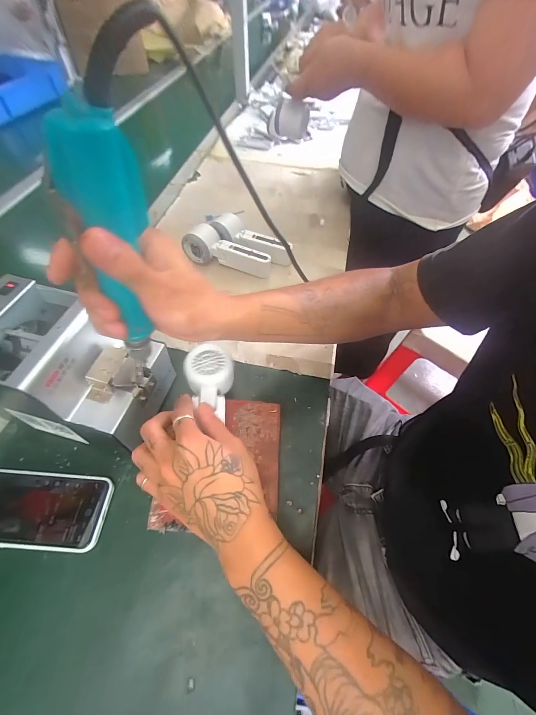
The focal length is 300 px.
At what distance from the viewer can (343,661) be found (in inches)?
8.10

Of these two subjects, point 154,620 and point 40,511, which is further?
point 40,511

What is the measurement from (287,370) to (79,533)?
1.026 feet

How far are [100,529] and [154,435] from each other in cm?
13.9

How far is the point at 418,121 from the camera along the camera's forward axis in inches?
19.10

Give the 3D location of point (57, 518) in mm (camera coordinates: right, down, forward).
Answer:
(-229, 175, 327)

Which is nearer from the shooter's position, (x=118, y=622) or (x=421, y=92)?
(x=118, y=622)

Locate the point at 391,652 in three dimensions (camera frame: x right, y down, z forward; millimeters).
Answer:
(89, 213, 217)

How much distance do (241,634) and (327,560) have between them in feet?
0.64

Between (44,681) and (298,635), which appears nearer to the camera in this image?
(298,635)

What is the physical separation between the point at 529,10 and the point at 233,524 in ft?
2.17

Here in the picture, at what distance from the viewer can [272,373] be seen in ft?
1.47

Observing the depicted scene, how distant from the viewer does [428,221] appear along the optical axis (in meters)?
0.59

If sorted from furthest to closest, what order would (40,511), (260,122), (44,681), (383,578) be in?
1. (260,122)
2. (383,578)
3. (40,511)
4. (44,681)

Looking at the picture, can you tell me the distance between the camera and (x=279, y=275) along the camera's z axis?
565 millimetres

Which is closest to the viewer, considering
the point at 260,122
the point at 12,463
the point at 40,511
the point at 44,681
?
the point at 44,681

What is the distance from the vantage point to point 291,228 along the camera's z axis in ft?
2.09

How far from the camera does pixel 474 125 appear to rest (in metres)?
0.45

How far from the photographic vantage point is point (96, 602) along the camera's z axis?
300 millimetres

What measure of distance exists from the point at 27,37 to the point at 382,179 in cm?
147.1

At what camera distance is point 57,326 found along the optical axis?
301mm

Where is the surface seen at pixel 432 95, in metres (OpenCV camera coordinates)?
(0.253, -0.402, 0.462)

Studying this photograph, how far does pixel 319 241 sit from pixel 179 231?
300 millimetres
